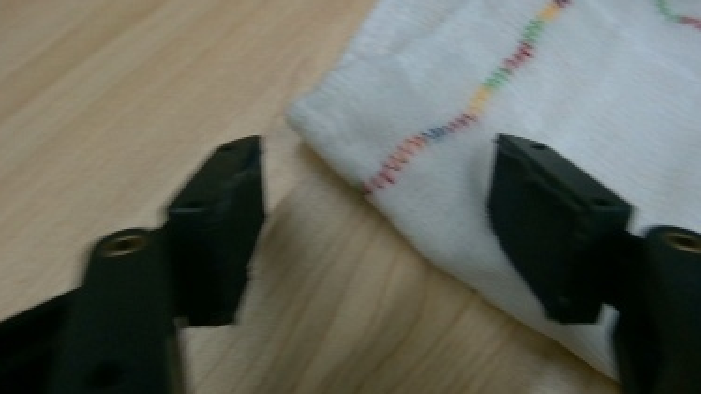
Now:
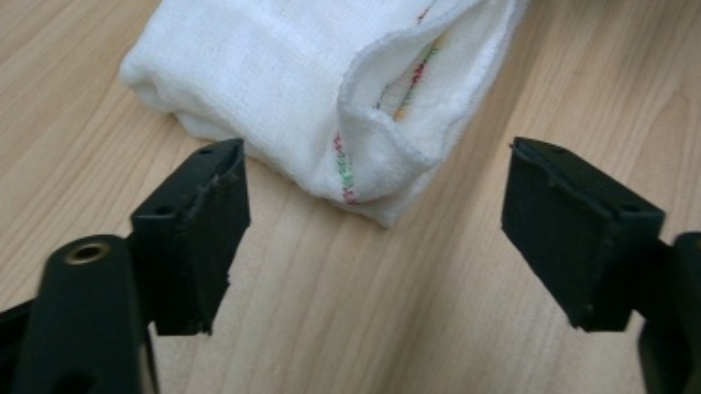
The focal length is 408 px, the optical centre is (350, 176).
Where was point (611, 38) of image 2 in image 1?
out of view
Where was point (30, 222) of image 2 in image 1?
hidden
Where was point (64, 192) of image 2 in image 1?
hidden
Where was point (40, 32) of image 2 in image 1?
[168, 3]
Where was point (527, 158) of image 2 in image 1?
on the gripper
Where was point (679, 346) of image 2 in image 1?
on the gripper
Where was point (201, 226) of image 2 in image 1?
on the gripper
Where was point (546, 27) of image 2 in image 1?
out of view
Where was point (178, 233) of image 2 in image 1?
on the gripper
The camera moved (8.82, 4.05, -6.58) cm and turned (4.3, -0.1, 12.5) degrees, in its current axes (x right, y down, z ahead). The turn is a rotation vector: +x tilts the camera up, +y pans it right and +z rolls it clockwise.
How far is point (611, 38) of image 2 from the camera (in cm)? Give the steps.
In image 1: out of view, so can't triangulate
Depth by eye ≈ 17.6 cm
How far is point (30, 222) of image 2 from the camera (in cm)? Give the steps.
In image 1: hidden, so can't triangulate
Depth by eye ≈ 16.1 cm
